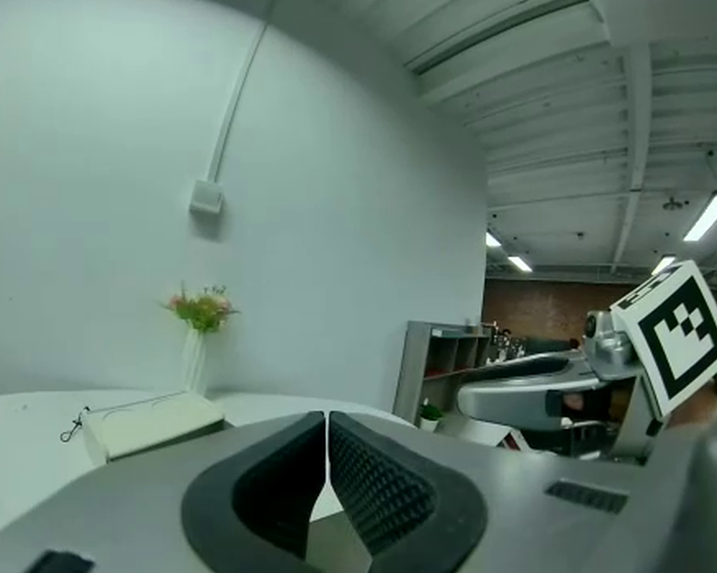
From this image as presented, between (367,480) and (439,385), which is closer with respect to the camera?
(367,480)

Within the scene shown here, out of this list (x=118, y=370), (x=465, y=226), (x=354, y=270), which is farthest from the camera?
(x=465, y=226)

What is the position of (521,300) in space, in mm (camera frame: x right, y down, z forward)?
(3584, 294, 5051)

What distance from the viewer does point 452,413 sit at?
61.08 inches

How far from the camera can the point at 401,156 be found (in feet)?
4.01

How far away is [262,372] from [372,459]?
2.596 ft

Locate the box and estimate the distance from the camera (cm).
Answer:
(153, 424), 31.5 cm

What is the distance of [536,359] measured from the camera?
206 millimetres

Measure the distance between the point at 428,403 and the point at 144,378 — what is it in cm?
147.6

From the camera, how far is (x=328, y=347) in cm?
94.2

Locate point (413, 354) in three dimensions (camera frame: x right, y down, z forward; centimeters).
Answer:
(28.2, 34.3, 123.4)

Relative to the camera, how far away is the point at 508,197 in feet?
9.28

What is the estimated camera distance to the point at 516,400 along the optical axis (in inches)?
5.99

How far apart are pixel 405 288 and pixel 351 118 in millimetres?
847

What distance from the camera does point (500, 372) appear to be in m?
0.21

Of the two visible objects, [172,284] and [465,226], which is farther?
[465,226]

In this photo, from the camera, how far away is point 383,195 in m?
1.13

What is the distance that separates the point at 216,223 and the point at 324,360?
24.88 inches
